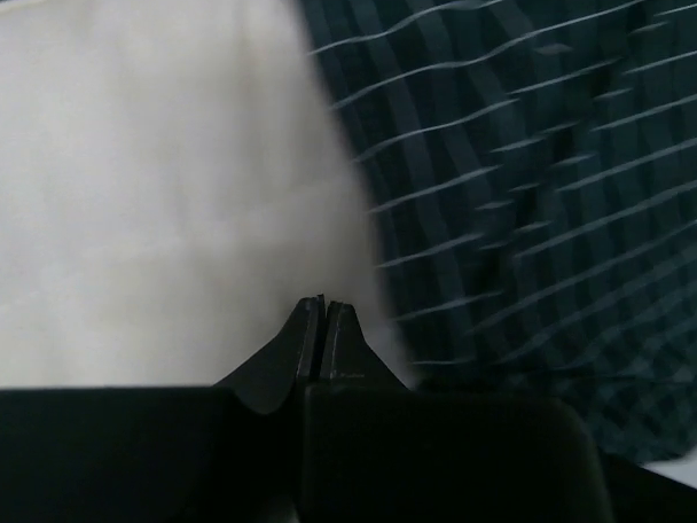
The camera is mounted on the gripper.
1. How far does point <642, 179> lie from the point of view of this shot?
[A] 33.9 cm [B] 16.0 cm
B
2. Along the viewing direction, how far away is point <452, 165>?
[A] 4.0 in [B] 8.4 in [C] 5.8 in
C
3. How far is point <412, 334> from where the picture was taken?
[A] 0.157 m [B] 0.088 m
A
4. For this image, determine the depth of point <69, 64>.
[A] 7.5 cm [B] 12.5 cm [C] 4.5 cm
B
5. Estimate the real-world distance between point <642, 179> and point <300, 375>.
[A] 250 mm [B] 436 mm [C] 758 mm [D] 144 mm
D
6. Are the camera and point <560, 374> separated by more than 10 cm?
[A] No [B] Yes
B
